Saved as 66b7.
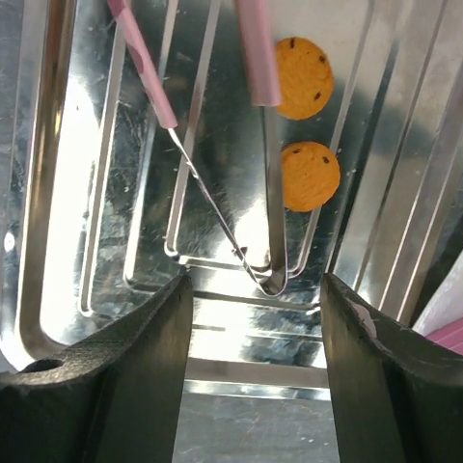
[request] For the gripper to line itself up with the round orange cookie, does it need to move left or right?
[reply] Right.
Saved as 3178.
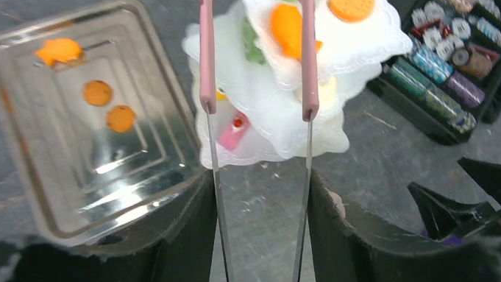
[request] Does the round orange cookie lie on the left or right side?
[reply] Left.
